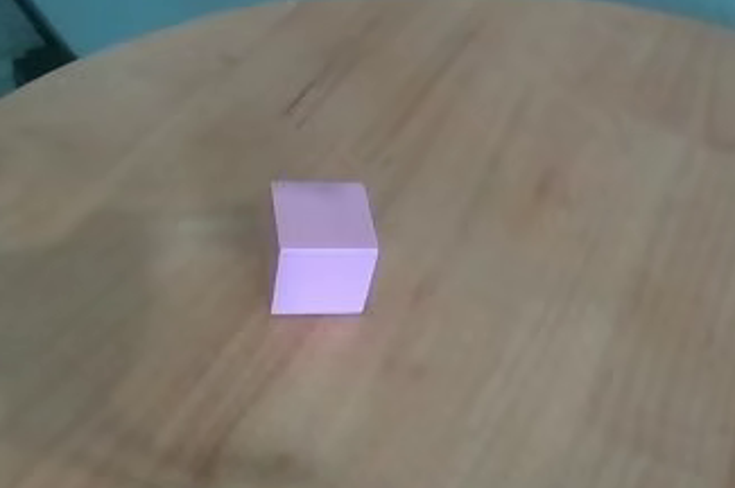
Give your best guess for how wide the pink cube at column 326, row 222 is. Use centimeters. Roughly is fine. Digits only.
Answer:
3
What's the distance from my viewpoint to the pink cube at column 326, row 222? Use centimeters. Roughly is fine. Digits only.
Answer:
27
